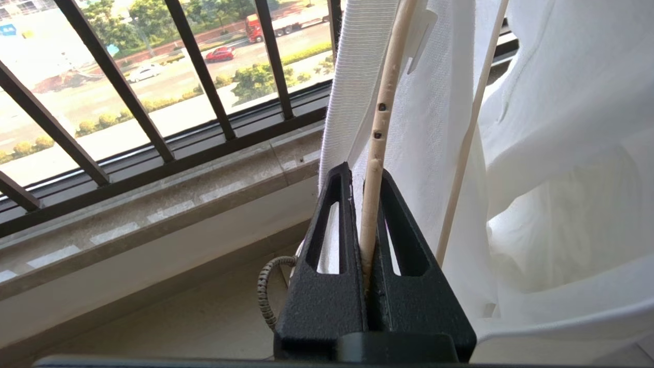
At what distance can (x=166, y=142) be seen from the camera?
0.655m

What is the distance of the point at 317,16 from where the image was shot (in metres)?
0.654

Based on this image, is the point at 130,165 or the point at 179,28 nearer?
the point at 179,28

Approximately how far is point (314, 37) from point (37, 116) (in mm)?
496

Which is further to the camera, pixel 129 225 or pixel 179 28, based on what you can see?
pixel 129 225

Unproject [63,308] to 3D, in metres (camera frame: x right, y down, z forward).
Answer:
(-0.570, 0.269, 0.715)

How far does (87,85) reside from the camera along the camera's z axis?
0.577 metres

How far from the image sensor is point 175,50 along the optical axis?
1.953 ft

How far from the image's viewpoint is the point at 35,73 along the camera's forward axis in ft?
1.743

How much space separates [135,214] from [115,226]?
4.1cm

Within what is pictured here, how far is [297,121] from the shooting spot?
72.4 centimetres

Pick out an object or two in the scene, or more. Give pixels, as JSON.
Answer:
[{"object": "cream wire hanger", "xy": [381, 126]}]

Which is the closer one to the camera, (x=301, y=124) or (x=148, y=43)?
(x=148, y=43)

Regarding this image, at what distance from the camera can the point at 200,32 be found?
1.928 ft

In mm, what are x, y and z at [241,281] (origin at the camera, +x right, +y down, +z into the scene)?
(-216, 246, 849)

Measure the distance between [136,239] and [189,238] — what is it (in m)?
0.100

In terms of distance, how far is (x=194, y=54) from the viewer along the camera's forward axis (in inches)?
22.13

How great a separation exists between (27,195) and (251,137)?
1.379 ft
